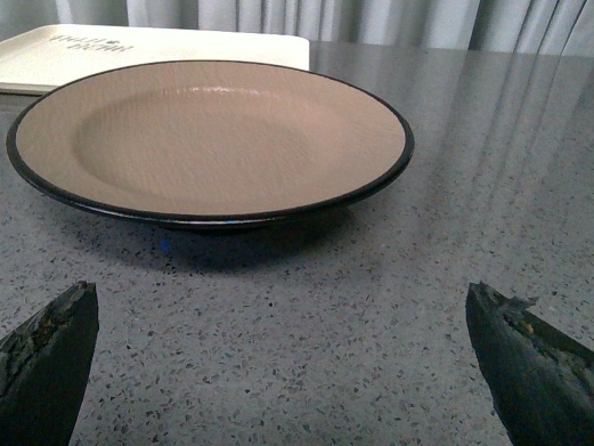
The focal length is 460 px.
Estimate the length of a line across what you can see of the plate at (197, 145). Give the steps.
True size: about 20.5 cm
Opposite edges: (7, 144), (413, 144)
Size in the image = 413 - 7 = 406 px
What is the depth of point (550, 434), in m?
0.076
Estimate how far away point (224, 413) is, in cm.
15.6
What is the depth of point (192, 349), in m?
0.179
